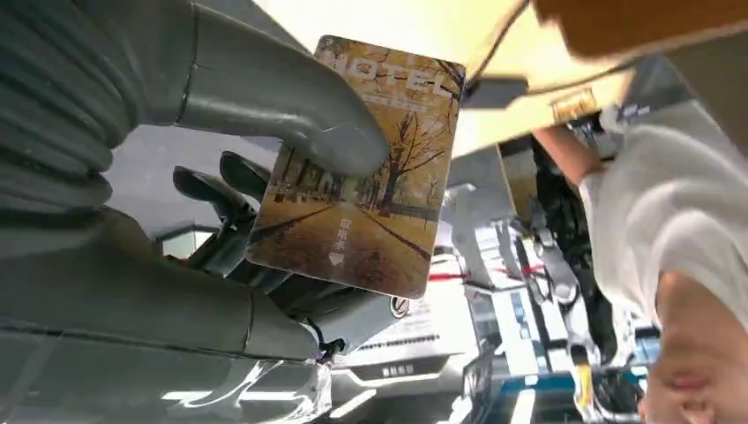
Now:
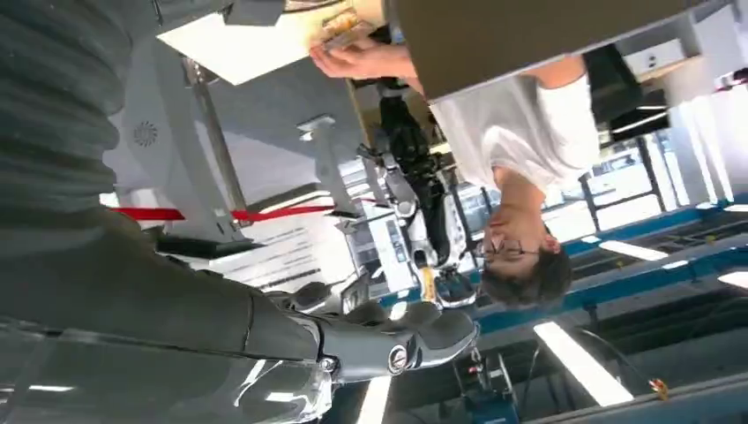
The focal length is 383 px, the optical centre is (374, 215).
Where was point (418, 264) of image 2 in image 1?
[575, 359]
